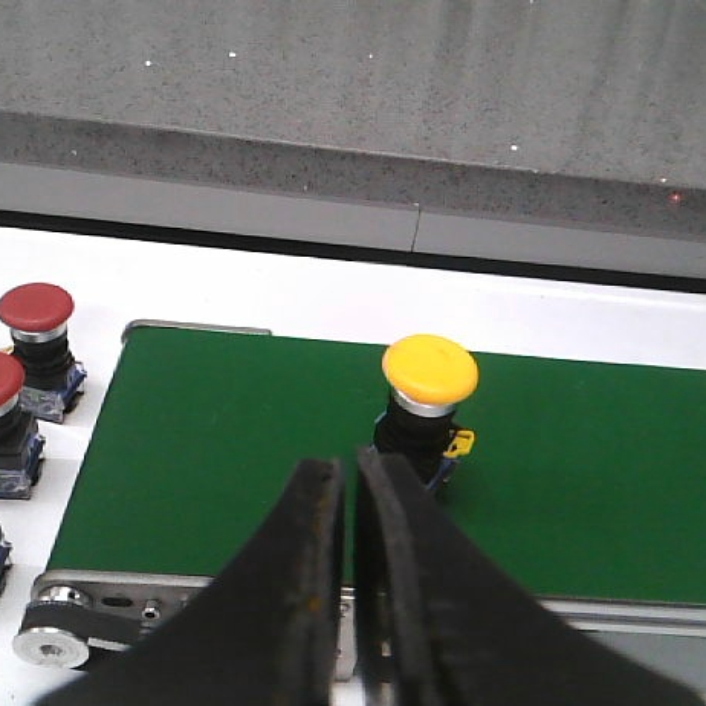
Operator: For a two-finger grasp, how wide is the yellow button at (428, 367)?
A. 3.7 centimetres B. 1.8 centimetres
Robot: A
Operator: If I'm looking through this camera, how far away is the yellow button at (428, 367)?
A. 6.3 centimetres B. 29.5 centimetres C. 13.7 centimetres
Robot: B
